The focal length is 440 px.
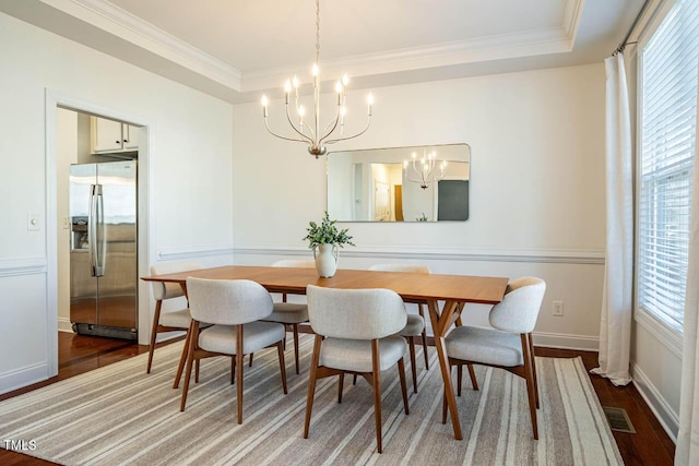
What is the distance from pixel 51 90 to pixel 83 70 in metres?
0.34

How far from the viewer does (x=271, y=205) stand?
4.93 meters

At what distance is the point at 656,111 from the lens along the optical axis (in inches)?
105

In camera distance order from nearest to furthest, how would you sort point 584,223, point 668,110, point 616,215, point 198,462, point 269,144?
point 198,462
point 668,110
point 616,215
point 584,223
point 269,144

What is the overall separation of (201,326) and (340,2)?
7.90 ft

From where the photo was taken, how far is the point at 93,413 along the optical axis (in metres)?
2.56

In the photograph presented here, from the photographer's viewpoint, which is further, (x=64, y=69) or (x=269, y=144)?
(x=269, y=144)

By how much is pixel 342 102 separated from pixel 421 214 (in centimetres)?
132

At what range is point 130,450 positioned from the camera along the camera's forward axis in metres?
2.14

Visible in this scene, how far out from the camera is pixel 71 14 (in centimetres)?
291

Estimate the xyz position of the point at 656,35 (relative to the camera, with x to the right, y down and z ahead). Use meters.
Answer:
(1.81, -1.16, 2.60)

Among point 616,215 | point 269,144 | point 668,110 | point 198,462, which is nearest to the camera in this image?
point 198,462

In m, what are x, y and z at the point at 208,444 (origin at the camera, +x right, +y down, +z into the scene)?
(-0.70, 1.04, 2.19)

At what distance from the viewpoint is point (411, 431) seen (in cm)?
232

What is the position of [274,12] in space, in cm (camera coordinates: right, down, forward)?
(-54, -159, 320)

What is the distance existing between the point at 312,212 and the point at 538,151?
7.50 ft

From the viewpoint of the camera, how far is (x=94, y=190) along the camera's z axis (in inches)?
166

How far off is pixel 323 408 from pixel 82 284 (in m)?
3.13

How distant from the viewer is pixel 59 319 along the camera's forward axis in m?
4.64

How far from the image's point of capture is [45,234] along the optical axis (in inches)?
124

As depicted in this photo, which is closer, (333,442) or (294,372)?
(333,442)

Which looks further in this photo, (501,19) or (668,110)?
(501,19)

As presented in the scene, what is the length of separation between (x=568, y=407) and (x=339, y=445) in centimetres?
141
